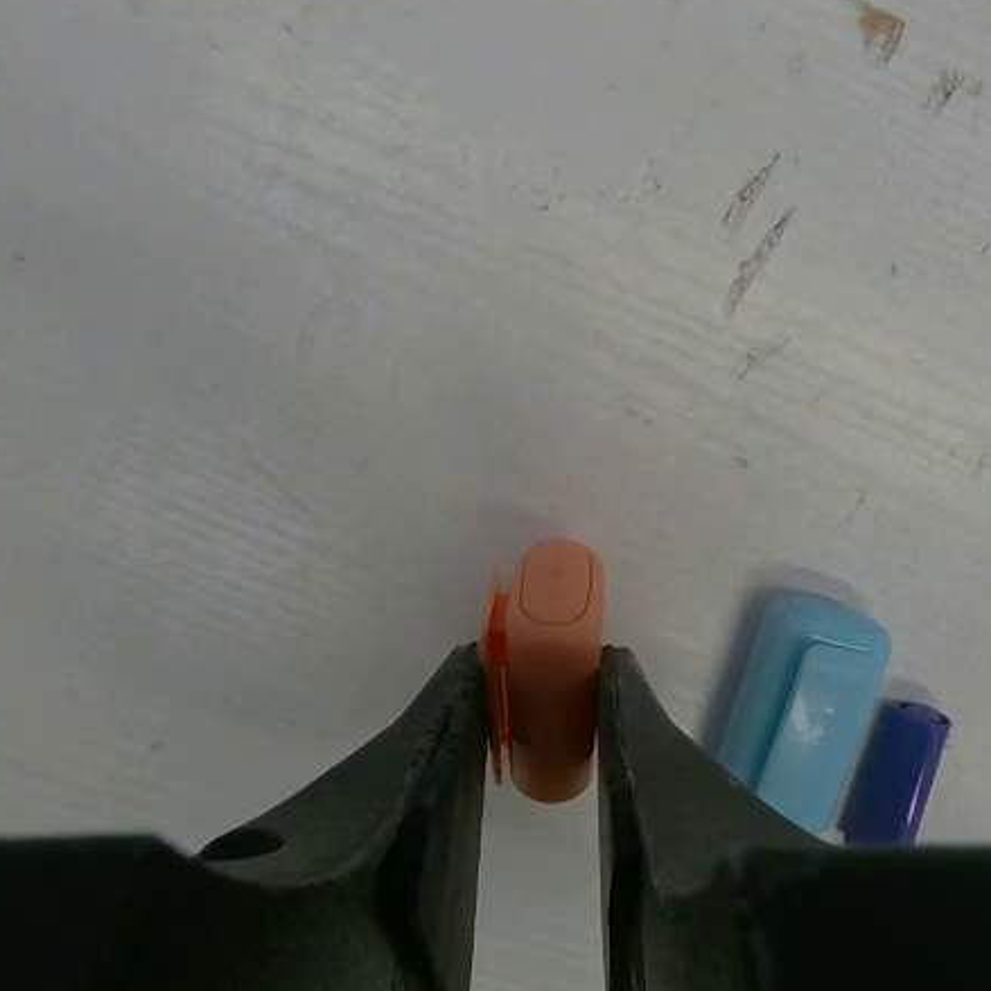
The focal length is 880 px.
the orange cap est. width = 17 mm.
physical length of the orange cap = 40 mm.
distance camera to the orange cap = 128 mm.
